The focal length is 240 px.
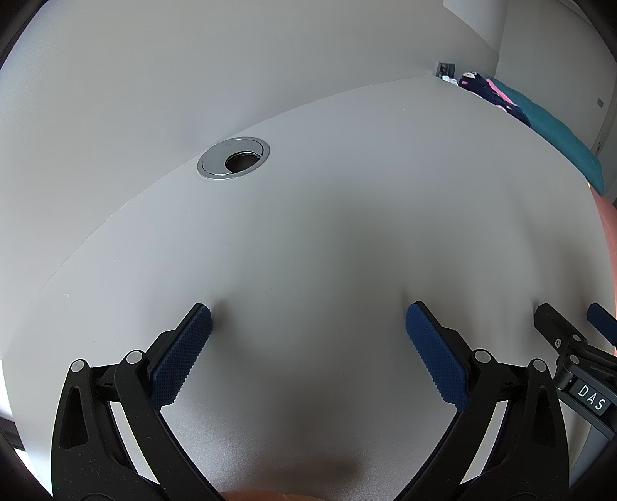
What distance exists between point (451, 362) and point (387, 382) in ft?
0.133

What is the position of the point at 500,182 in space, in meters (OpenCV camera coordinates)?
(0.194, -0.065, 0.175)

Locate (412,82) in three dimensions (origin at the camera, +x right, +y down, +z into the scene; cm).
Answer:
(20.3, -32.1, 34.7)

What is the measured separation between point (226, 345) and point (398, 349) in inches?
3.31

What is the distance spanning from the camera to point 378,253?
0.133 m

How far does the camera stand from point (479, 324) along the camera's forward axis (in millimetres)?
104

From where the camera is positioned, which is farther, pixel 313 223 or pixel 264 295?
pixel 313 223

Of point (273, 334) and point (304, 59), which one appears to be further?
point (304, 59)

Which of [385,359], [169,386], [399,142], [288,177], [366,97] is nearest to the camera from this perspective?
[169,386]

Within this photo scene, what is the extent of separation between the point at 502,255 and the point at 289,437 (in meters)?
0.174

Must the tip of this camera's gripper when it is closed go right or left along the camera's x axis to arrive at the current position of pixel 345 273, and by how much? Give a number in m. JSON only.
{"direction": "right", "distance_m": 0.020}

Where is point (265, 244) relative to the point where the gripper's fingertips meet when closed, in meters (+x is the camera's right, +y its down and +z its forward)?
(-0.025, -0.036, 0.007)

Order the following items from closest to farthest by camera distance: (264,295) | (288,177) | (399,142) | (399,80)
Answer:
(264,295) → (288,177) → (399,142) → (399,80)

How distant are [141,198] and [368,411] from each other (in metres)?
0.222

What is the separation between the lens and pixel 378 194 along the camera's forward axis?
0.160 m

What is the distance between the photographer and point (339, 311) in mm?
114

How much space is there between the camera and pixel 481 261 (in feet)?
0.416

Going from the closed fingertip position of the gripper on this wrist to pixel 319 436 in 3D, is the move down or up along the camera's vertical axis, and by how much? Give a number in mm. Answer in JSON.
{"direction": "down", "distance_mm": 48}

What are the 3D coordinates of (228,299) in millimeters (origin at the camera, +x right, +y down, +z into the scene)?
(-42, 27, 118)

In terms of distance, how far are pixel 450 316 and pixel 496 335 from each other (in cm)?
3.6

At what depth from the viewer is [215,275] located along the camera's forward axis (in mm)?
126

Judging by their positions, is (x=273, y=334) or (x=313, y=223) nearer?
(x=273, y=334)

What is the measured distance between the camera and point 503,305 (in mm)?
108

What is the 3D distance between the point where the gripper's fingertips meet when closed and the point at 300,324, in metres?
0.020

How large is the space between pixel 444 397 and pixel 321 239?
10.5cm

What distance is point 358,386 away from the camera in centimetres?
9.3

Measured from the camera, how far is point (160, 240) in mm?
141
